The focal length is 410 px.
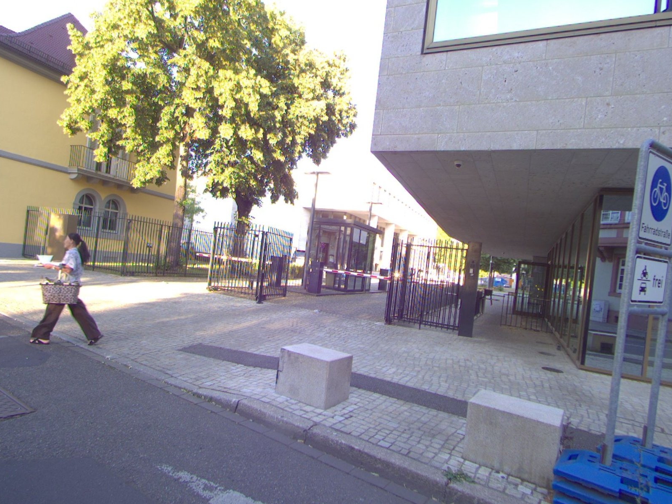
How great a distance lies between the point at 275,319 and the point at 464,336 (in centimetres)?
436

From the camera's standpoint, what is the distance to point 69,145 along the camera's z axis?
18.5m

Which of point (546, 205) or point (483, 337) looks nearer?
point (546, 205)

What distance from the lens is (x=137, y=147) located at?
1734 centimetres

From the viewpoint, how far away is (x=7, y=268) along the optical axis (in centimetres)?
1319

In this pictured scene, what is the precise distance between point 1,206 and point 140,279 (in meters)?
7.43

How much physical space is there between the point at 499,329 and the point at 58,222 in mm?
15242

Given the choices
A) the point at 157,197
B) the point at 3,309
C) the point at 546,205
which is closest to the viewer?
the point at 3,309

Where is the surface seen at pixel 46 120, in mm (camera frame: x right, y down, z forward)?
(-12516, -5466, 17474)

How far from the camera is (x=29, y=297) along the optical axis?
29.2ft

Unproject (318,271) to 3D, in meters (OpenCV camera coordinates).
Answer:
(-0.66, 0.72, 15.30)

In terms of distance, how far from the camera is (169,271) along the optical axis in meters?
17.4

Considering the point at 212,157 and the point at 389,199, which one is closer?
the point at 212,157

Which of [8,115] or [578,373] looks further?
[8,115]

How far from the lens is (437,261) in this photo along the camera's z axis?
1013 cm

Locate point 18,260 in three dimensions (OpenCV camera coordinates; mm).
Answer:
(-12982, 318, 16319)

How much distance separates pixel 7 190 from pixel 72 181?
2825mm

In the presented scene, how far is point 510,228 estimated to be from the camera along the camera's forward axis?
13325 millimetres

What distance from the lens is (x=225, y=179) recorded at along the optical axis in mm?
19311

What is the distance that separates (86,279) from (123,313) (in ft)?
8.69

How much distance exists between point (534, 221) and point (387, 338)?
19.1 feet

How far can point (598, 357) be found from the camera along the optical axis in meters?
9.61

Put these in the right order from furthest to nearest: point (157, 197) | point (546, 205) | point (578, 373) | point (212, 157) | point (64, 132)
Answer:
point (157, 197)
point (212, 157)
point (64, 132)
point (546, 205)
point (578, 373)
